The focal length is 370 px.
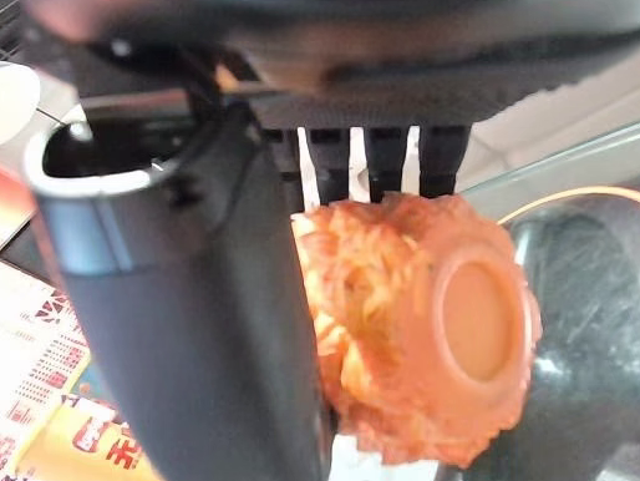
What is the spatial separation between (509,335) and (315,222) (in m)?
0.068

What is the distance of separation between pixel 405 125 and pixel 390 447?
0.267 feet

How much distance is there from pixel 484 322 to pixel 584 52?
0.247ft

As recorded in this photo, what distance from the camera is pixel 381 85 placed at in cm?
6.3

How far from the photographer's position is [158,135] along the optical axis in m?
0.054

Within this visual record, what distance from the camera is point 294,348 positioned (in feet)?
0.239

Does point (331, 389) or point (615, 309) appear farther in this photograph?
point (615, 309)

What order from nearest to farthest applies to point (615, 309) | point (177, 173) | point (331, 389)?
point (177, 173)
point (331, 389)
point (615, 309)

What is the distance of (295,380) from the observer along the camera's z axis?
0.075 meters

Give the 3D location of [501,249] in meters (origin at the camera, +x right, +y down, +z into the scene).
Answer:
(0.055, 0.003, 0.109)

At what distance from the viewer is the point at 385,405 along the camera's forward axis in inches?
3.78

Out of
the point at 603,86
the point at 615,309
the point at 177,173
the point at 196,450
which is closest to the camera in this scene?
the point at 177,173

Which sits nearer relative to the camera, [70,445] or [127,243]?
[127,243]

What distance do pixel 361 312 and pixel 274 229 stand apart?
45mm

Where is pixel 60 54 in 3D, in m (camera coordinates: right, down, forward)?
(-0.036, -0.026, 0.055)

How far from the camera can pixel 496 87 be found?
6.3cm

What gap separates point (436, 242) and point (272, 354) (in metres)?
0.057

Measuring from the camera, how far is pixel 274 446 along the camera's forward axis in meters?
0.073

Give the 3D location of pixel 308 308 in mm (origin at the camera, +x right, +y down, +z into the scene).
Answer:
(-2, 14, 78)

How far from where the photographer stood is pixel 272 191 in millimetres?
64

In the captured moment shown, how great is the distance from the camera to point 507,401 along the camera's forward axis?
0.353 ft

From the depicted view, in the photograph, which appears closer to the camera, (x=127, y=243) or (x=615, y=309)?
(x=127, y=243)
